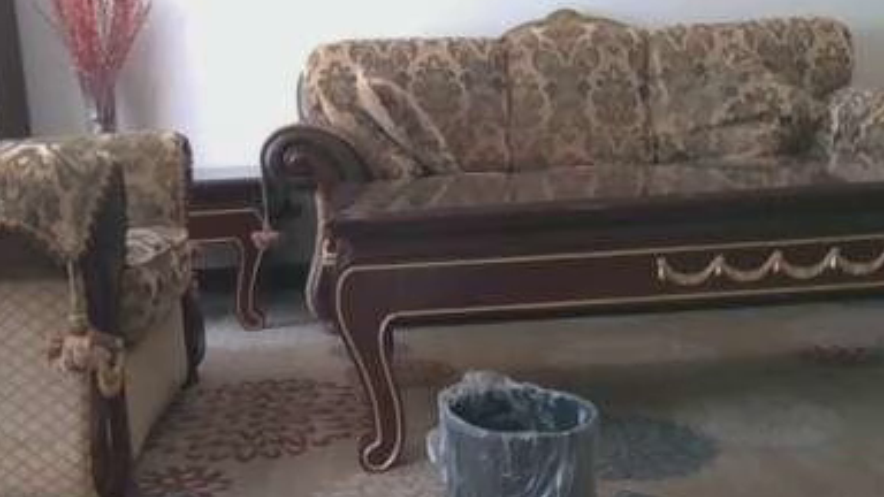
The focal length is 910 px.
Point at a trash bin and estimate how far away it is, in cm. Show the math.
Location: (509, 445)
Endpoints: (445, 480), (595, 478)
Size in the image = sqrt((595 - 445)^2 + (480 - 478)^2) = 150 px
Actual size: about 19.9 cm
Depth = focal length * actual size / size in the image = 910 * 19.9 / 150 = 120.7 cm
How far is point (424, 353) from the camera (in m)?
2.58
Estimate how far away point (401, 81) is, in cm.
330.0
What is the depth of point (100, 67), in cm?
342.6
